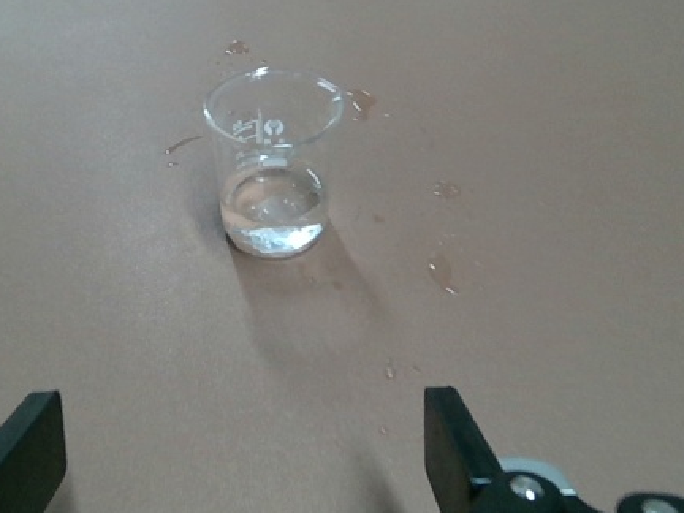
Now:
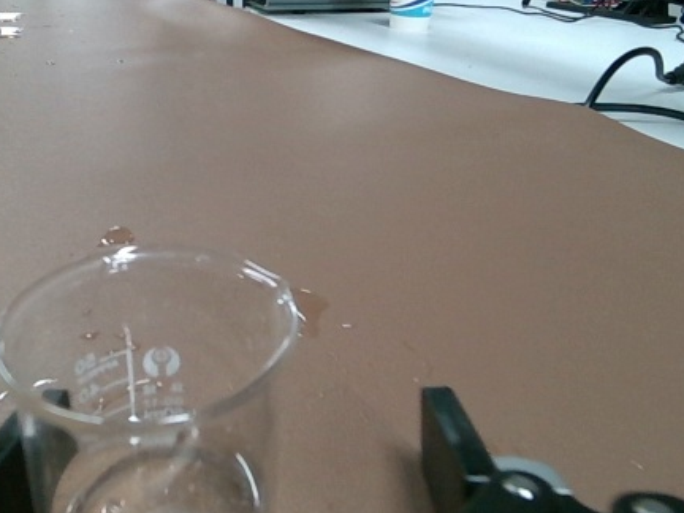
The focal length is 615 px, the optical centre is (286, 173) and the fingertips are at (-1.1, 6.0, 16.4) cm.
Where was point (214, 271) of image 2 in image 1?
[303, 82]
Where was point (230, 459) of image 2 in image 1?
[305, 172]
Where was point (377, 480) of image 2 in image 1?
[386, 197]
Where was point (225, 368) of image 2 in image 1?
[305, 131]
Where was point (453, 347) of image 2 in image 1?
[452, 133]
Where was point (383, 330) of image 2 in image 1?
[410, 119]
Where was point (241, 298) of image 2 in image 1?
[315, 96]
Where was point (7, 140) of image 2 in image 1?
out of view
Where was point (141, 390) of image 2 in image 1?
[263, 141]
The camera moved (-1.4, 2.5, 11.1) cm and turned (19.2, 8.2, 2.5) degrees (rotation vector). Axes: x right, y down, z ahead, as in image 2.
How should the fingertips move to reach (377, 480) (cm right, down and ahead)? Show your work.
In image 1: (386, 197)
Lens distortion: small
Corrected for the turn = (386, 197) rotated by (-19.2, -8.2, -2.5) degrees = (306, 410)
Shift in x = 306 - 377 = -71 px
Pixels from centre = 306 - 286 = 20 px
Depth = (focal length * move right - pixels from centre * move ahead) / shift = (615 * (-1.4) - 20 * 11.1) / (-71) = (-861 - 222) / (-71) = -1083 / (-71) = 15.3 cm
Right of the camera = (x - centre x) * depth / focal length = (377 - 286) * 15.3 / 615 = 2.3 cm
Down from the camera = (y - centre y) * depth / focal length = (480 - 173) * 15.3 / 615 = 7.6 cm
From the fingertips = (right, down, depth) - fingertips = (2.3, 7.6, 15.3) - (-1.1, 6.0, 16.4) = (3.4, 1.6, -1.1) cm
Between the fingers? maybe
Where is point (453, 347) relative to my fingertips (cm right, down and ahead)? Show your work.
In image 1: (452, 133)
Lens distortion: small
Corrected for the turn = (452, 133) rotated by (-19.2, -8.2, -2.5) degrees = (366, 336)
Shift in x = 366 - 453 = -87 px
Pixels from centre = 366 - 286 = 80 px
Depth = (focal length * move right - pixels from centre * move ahead) / shift = (615 * (-1.4) - 80 * 11.1) / (-87) = (-861 - 888) / (-87) = -1749 / (-87) = 20.1 cm
Right of the camera = (x - centre x) * depth / focal length = (453 - 286) * 20.1 / 615 = 5.5 cm
Down from the camera = (y - centre y) * depth / focal length = (347 - 173) * 20.1 / 615 = 5.7 cm
From the fingertips = (right, down, depth) - fingertips = (5.5, 5.7, 20.1) - (-1.1, 6.0, 16.4) = (6.6, -0.3, 3.7) cm
Between the fingers? no
